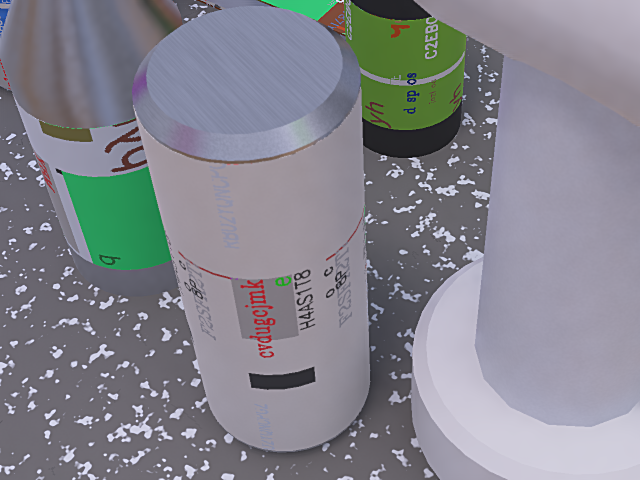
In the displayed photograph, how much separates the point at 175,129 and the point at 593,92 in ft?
0.294

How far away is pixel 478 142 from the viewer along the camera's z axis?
40.9 cm

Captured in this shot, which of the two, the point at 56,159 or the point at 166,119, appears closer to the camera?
the point at 166,119

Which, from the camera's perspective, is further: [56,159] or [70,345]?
[70,345]

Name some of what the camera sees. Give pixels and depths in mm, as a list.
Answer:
- can (264, 216): 239 mm

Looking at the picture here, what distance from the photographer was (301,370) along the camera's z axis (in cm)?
28.8

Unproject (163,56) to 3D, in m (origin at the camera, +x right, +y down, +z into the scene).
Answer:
(-0.036, -0.043, 0.243)

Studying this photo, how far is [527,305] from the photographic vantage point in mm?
255

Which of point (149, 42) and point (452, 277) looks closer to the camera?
point (149, 42)

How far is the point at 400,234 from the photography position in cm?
38.1

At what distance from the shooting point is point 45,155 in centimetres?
32.5

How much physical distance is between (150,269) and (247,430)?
7.3 centimetres

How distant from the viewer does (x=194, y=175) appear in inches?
9.12

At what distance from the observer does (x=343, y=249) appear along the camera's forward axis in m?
0.263

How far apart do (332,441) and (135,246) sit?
9.2 cm

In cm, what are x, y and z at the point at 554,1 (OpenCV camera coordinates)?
(4.1, -4.1, 18.1)

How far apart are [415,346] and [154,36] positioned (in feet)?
0.388

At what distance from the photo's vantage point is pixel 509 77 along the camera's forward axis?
22.1 cm
